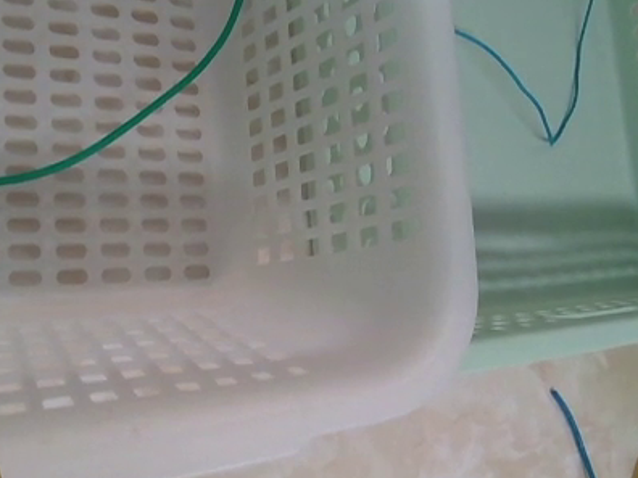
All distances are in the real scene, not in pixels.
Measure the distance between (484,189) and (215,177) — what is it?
0.497ft

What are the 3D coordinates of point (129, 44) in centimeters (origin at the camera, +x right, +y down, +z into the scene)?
(-7.5, -7.8, 25.1)

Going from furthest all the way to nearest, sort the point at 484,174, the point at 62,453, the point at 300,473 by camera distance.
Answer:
1. the point at 484,174
2. the point at 300,473
3. the point at 62,453

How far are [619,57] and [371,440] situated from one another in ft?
0.952

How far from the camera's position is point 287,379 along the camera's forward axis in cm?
16.2

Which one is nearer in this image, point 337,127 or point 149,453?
point 149,453

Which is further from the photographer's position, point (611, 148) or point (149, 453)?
point (611, 148)

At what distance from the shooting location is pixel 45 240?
226 millimetres

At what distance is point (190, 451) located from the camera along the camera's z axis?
5.55 inches

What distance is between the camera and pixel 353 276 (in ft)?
0.684

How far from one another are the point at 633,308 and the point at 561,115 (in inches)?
5.15

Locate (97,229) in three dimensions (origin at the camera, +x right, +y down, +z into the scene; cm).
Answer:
(-8.3, -0.4, 23.6)

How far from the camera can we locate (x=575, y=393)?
35.4 cm

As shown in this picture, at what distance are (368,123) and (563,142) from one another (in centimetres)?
21.0

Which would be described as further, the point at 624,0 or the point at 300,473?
the point at 624,0

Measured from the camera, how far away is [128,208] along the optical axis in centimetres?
24.2

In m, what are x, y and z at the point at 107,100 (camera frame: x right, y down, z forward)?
(-0.082, -0.054, 0.244)

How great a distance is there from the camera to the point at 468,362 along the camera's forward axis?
214 mm

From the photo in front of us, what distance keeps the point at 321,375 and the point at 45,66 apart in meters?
0.159

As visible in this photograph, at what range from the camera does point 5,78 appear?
0.227m

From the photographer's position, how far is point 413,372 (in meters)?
0.174

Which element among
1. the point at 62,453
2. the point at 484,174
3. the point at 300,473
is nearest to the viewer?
the point at 62,453

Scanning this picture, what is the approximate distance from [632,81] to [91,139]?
12.95 inches
